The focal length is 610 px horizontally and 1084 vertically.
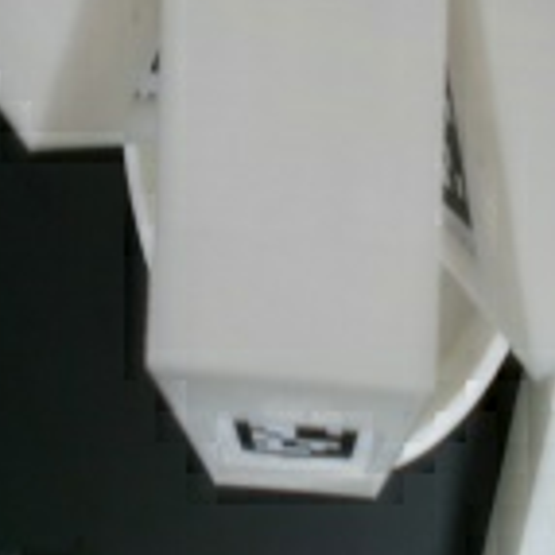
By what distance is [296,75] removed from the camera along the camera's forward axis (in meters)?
0.08

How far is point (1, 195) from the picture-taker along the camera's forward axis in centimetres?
19.6

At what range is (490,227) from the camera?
0.280 feet

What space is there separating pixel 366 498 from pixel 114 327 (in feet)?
0.27

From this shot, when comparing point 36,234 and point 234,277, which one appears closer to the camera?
point 234,277

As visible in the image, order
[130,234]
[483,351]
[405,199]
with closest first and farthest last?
1. [405,199]
2. [483,351]
3. [130,234]

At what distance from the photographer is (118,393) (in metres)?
0.20

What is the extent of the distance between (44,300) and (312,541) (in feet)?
0.31

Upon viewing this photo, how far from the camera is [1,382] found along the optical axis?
20.7cm

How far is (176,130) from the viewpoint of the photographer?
78 millimetres

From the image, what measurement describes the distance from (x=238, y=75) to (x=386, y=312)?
25 mm

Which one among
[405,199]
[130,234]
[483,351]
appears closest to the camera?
[405,199]

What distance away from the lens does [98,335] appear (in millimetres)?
196

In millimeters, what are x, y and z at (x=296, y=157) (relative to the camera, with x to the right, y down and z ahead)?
(2, -8, 76)

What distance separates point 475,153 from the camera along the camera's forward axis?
0.09 metres

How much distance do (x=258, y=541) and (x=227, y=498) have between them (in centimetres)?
1.2

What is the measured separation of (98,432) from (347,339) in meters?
0.15

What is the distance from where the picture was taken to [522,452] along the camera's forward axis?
0.508 ft

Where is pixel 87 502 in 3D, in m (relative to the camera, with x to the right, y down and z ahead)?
(-0.062, 0.042, 0.207)

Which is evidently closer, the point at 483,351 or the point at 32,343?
the point at 483,351

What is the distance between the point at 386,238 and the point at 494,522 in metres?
0.11

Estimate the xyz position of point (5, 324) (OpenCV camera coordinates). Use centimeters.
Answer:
(-8.7, 0.8, 20.3)

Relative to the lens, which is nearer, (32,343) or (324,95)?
(324,95)
